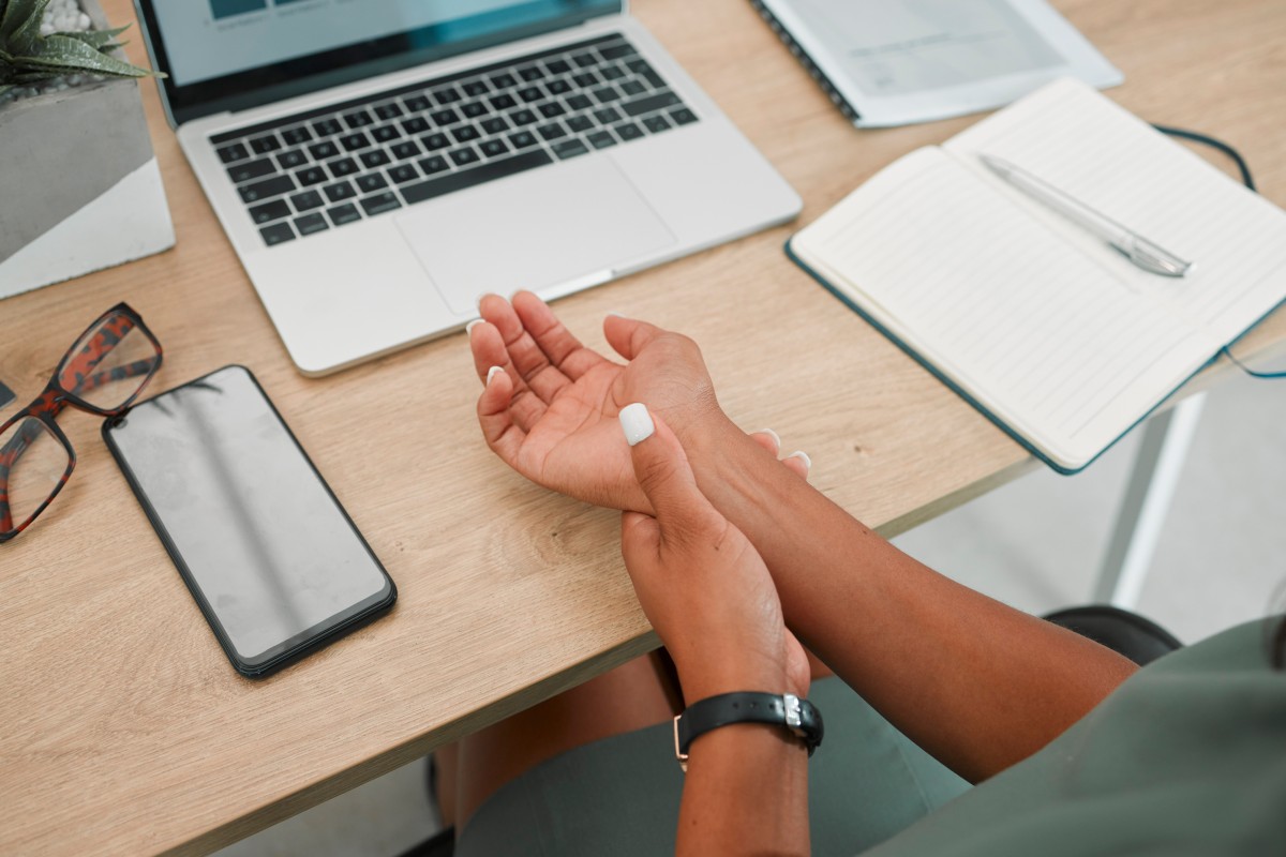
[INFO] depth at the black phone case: 67.6 centimetres.
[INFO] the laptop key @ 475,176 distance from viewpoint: 84.3 centimetres.
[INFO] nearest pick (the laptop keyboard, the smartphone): The smartphone.
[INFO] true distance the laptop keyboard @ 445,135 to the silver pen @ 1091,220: 38.0 centimetres.
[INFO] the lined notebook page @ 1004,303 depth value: 81.1 centimetres.
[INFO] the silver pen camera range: 84.7 centimetres.
